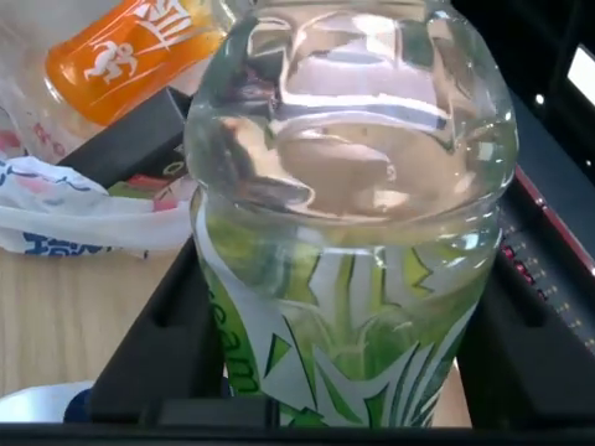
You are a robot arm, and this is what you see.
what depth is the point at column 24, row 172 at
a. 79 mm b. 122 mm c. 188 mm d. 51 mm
c
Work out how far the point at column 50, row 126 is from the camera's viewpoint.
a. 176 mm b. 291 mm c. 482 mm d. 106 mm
b
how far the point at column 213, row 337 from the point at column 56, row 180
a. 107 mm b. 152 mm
b
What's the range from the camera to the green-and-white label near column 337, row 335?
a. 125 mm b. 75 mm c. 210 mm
b
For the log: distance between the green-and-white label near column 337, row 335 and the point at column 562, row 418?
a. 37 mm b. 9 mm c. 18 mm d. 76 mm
a
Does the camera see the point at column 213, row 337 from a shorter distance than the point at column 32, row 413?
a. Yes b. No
a
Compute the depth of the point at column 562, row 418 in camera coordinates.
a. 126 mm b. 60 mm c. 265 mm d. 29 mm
b
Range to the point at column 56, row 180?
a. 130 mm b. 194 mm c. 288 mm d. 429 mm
b
